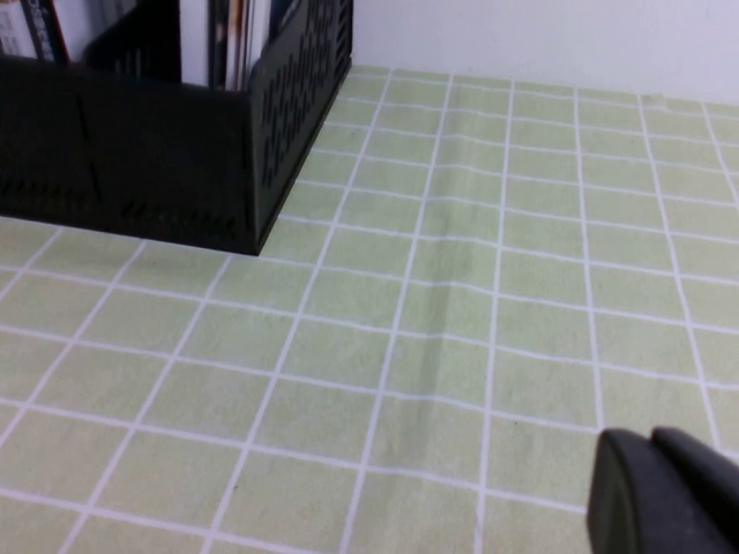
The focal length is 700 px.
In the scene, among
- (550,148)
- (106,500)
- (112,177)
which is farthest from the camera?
(550,148)

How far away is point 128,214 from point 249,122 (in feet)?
0.316

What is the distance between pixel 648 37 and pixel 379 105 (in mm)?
211

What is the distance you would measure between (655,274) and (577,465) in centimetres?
14.8

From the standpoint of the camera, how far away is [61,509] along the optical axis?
0.264 meters

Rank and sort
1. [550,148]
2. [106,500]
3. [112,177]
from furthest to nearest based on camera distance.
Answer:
1. [550,148]
2. [112,177]
3. [106,500]

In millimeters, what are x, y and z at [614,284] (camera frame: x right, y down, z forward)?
(139, -1, 383)

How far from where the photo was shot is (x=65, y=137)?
35.3 centimetres

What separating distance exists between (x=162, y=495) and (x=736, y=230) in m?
0.363

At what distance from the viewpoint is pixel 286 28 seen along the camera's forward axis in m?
0.371

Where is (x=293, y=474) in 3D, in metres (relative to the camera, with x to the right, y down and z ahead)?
(-0.027, 0.076, 0.281)

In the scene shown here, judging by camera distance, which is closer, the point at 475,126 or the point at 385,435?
the point at 385,435

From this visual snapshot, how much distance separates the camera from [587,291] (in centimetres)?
37.7

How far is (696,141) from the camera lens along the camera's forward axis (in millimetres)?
509

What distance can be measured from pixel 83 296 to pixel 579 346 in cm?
24.8

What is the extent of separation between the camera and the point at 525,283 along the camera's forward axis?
1.245 ft

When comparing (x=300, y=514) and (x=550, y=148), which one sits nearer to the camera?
(x=300, y=514)

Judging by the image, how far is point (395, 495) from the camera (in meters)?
0.277

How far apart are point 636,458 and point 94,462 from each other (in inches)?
9.28

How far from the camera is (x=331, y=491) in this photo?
0.908ft

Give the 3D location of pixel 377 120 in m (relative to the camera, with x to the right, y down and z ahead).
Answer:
(0.012, -0.121, 0.511)

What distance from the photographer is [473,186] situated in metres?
0.450

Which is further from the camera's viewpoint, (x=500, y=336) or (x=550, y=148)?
(x=550, y=148)
